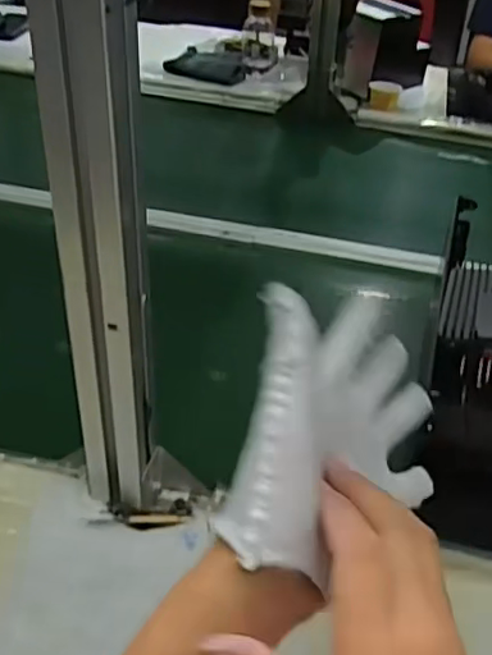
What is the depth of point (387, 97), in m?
1.26
